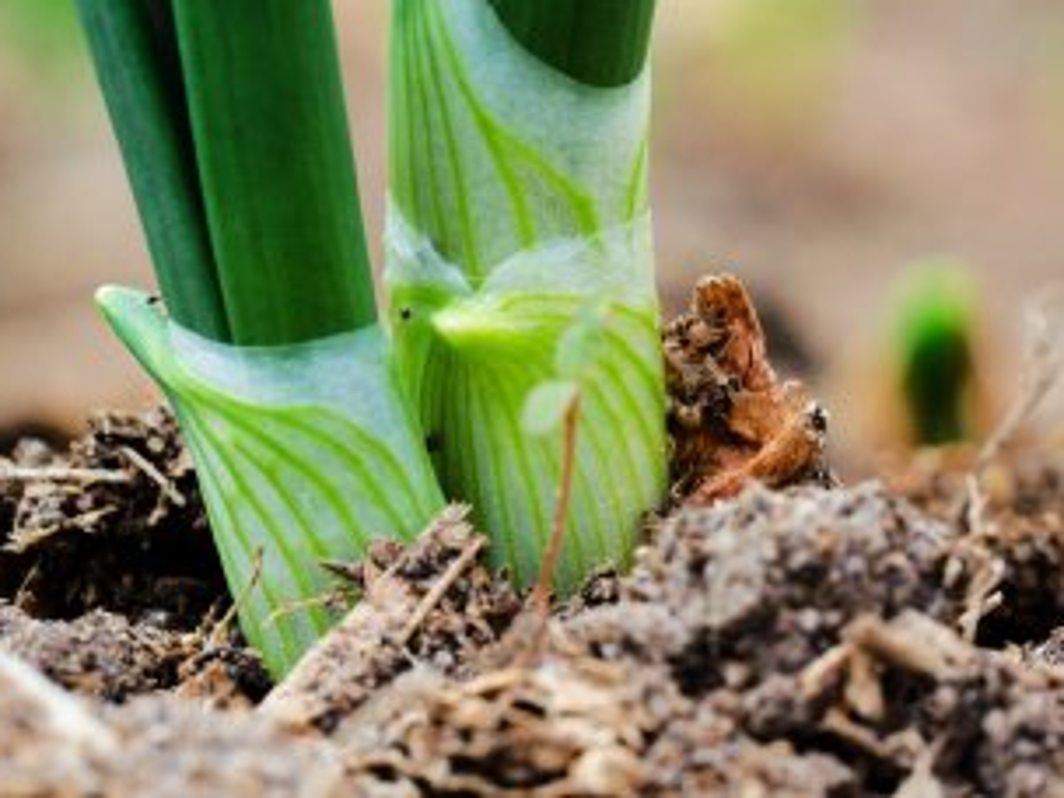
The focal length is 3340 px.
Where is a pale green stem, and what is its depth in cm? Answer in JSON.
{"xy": [519, 271], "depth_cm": 15.5}
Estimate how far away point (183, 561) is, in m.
0.171
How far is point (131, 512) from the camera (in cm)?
17.0
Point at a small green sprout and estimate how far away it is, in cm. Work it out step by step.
Location: (936, 351)
Endpoints: (936, 264), (936, 446)
Size in the image = 446 - 264 = 182 px
True size ≈ 1.4 cm
Distance from the camera = focal length * true size / size in the image = 3340 * 1.4 / 182 = 25.7 cm
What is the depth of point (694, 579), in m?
0.148
